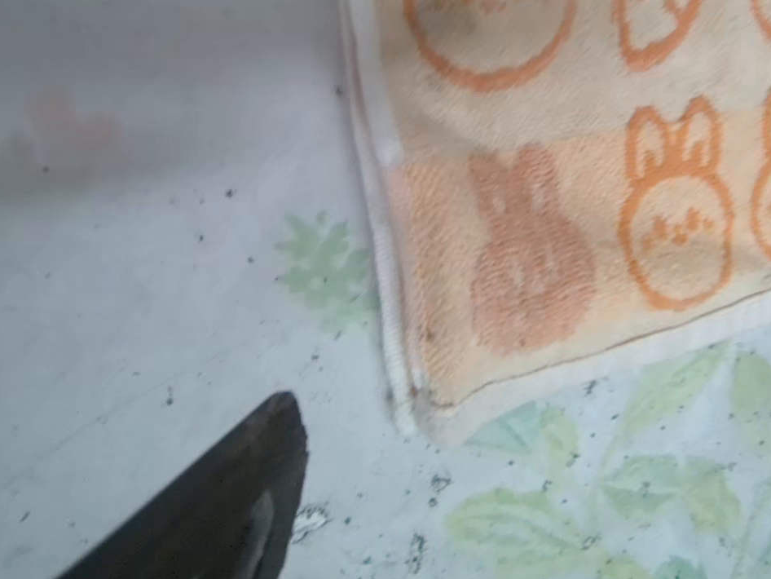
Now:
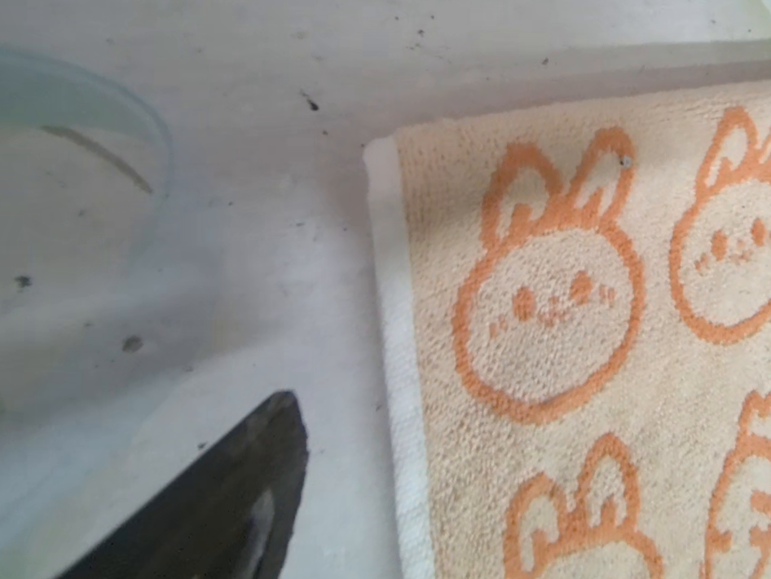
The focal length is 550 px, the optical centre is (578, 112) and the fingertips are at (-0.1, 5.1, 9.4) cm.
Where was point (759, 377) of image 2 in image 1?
out of view
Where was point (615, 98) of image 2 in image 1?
out of view
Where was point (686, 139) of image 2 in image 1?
out of view
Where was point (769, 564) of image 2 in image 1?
[686, 41]
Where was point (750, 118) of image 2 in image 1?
out of view
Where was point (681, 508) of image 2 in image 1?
out of view
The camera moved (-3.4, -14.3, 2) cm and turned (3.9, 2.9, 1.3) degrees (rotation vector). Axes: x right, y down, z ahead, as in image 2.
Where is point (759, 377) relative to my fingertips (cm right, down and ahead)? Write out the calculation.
Same point in image 1: out of view, so can't triangulate
Estimated depth ~ 16.4 cm
Right of the camera ~ 5.4 cm
Down from the camera ~ 7.4 cm
From the fingertips = (right, down, depth) - fingertips = (5.4, 7.4, 16.4) - (-0.1, 5.1, 9.4) = (5.5, 2.3, 7.0) cm
Is that point where the fingertips would close? no
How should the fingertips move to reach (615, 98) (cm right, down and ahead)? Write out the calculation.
Same point in image 1: out of view, so can't triangulate
Estimated depth ~ 14.3 cm
Right of the camera = (x - centre x) * depth / focal length = (615 - 578) * 14.3 / 550 = 1.0 cm
Down from the camera = (y - centre y) * depth / focal length = (98 - 112) * 14.3 / 550 = -0.4 cm
From the fingertips = (right, down, depth) - fingertips = (1.0, -0.4, 14.3) - (-0.1, 5.1, 9.4) = (1.1, -5.5, 4.9) cm
Is that point where the fingertips would close? no
